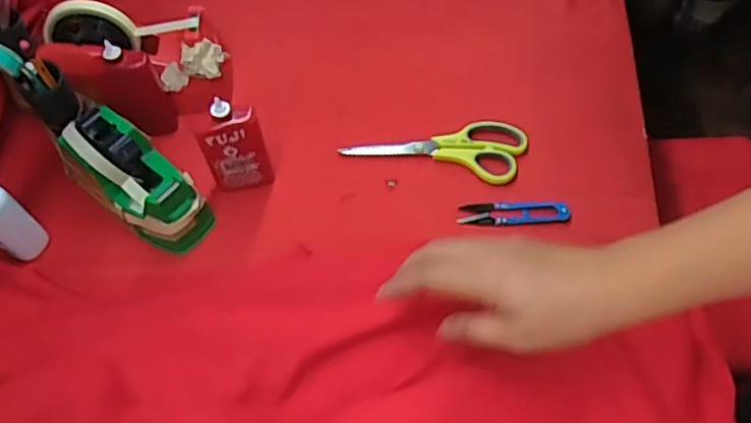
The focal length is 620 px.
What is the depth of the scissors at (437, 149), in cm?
63.2
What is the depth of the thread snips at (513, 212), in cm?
59.4
